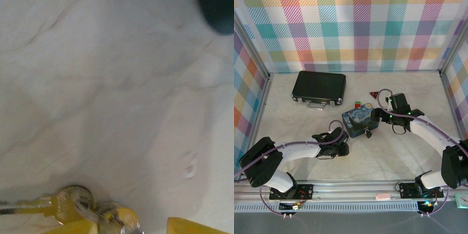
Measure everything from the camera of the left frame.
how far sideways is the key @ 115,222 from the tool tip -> My estimate is 0.006 m left.
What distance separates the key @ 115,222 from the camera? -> That's 0.089 m.
